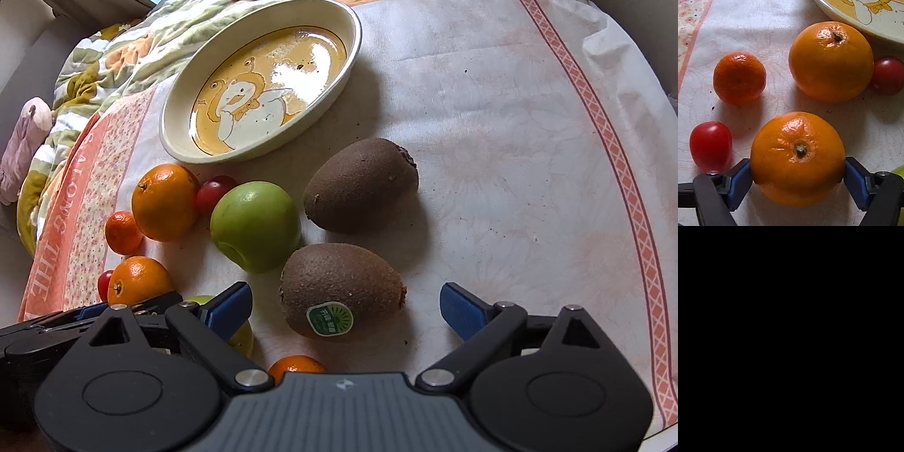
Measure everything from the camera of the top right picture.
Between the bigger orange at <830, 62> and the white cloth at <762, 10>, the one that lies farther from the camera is the white cloth.
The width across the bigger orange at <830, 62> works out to 6 centimetres.
